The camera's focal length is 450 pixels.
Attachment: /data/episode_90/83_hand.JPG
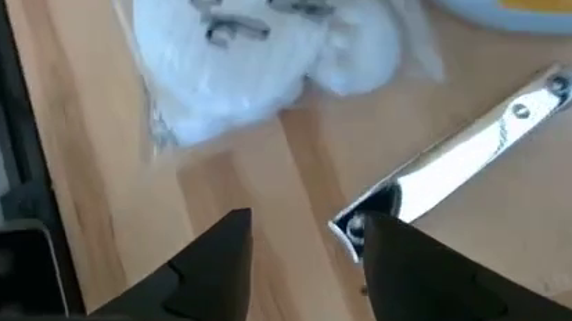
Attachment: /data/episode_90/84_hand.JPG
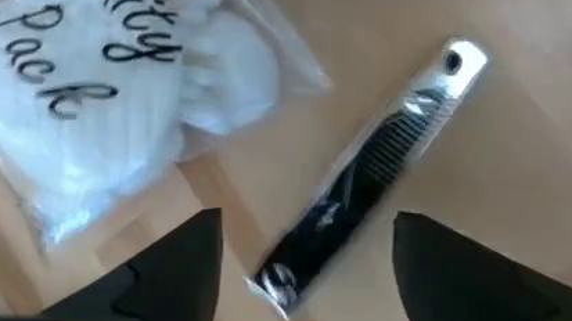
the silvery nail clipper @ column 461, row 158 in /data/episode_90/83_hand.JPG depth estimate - 13.5 centimeters
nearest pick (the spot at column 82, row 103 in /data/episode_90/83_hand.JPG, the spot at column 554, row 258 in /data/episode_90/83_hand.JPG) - the spot at column 554, row 258 in /data/episode_90/83_hand.JPG
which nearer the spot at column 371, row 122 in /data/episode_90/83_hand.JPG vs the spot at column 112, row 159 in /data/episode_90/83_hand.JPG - the spot at column 371, row 122 in /data/episode_90/83_hand.JPG
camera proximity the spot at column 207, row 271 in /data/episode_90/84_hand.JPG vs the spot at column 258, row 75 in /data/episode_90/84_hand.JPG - the spot at column 207, row 271 in /data/episode_90/84_hand.JPG
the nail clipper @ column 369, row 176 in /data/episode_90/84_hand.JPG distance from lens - 11.8 centimeters
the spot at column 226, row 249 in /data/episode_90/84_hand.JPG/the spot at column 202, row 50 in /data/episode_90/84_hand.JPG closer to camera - the spot at column 202, row 50 in /data/episode_90/84_hand.JPG
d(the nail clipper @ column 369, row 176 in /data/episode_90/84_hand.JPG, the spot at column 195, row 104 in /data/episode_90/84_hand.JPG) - 4.8 centimeters
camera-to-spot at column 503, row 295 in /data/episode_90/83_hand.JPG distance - 6.7 centimeters
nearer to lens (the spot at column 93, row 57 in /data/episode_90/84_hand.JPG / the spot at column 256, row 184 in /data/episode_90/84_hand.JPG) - the spot at column 93, row 57 in /data/episode_90/84_hand.JPG
